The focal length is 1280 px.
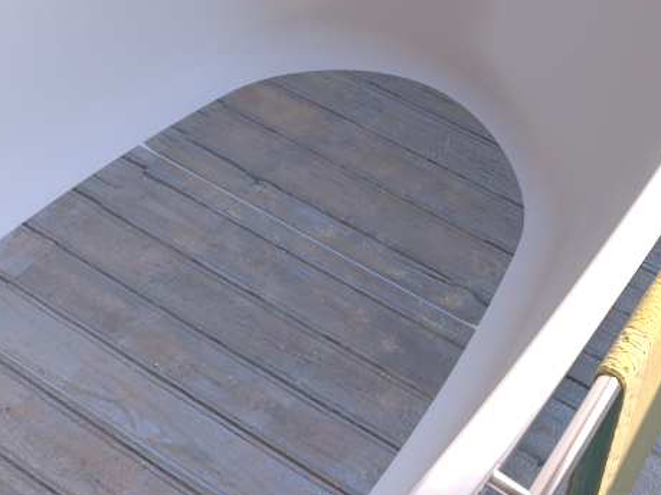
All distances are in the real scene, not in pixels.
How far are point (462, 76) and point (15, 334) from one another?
0.79 m

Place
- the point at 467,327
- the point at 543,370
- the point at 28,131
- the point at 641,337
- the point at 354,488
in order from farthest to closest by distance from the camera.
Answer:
1. the point at 28,131
2. the point at 467,327
3. the point at 354,488
4. the point at 641,337
5. the point at 543,370

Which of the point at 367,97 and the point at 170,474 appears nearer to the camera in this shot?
the point at 170,474

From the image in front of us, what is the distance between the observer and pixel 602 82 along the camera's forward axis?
184 centimetres

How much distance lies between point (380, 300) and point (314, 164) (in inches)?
10.9

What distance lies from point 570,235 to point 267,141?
0.49 m

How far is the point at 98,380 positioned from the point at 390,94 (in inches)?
26.4

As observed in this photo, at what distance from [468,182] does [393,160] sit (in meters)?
0.12

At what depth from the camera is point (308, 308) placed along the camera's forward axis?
173cm

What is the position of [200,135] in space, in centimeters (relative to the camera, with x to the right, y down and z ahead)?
(-19, -17, 195)

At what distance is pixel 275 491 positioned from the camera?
1.54m

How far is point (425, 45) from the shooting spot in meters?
2.05

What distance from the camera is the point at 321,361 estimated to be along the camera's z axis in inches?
65.7

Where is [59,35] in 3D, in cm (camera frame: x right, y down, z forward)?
(-38, -30, 186)

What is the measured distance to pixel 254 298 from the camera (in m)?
1.74

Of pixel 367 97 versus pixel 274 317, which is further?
pixel 367 97

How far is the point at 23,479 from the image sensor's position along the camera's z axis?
5.12 ft

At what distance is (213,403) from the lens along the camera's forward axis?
163 cm

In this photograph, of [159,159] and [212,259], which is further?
[159,159]

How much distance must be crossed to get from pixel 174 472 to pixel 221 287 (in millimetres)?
293

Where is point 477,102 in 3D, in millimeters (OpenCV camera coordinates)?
(231, -227, 1992)

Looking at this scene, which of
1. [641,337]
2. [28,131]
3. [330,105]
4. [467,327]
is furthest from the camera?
[330,105]

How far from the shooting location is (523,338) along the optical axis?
5.29 ft
